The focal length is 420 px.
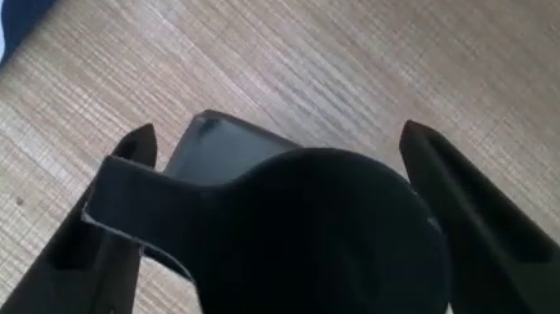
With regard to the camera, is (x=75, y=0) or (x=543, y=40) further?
(x=543, y=40)

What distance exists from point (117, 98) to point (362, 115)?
0.099m

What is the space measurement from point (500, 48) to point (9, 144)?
205mm

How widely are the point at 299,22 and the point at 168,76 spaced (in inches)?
2.25

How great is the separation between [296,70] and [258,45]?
18mm

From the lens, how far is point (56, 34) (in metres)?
0.156

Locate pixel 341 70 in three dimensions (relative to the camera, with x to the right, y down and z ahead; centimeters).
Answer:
(2.5, -3.6, 17.6)

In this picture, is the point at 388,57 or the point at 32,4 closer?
the point at 32,4

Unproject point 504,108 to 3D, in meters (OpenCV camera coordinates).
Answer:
(0.095, -0.021, 0.190)

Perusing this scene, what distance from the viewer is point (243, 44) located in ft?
0.554

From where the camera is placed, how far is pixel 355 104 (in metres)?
0.178

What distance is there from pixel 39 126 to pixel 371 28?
0.139 metres

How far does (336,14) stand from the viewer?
175 millimetres

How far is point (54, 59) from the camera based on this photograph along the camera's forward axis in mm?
156

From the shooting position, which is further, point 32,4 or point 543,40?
point 543,40

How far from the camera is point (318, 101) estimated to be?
0.175m

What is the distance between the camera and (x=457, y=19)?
0.604ft

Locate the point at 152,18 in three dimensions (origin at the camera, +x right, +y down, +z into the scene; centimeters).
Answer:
(-5.0, -5.4, 16.2)

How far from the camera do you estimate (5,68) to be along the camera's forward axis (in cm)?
15.3

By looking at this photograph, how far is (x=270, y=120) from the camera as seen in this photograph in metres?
0.172

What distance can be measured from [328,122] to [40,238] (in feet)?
0.412
